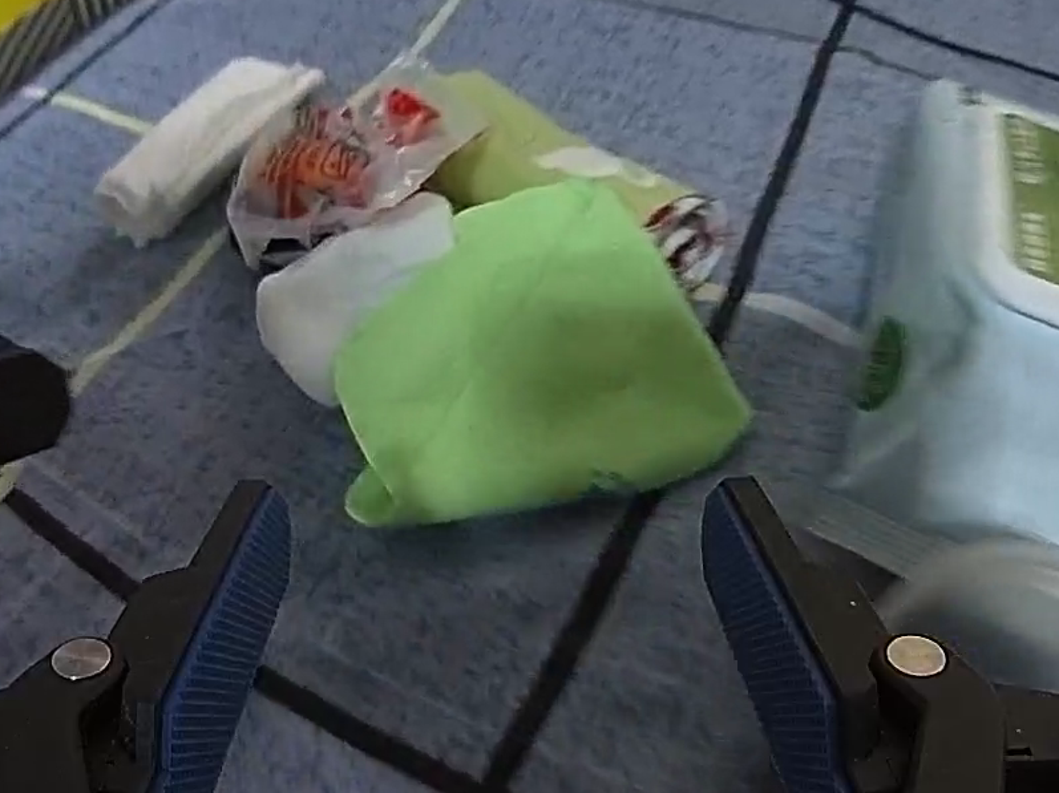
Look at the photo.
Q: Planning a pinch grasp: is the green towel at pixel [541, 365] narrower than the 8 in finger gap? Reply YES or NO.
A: YES.
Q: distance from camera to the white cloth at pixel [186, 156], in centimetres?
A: Close to 27.4 cm.
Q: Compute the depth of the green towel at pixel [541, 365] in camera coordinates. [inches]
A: The green towel at pixel [541, 365] sits about 7.4 in away.
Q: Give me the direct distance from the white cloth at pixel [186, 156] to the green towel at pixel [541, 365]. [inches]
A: My estimate is 6.3 in.
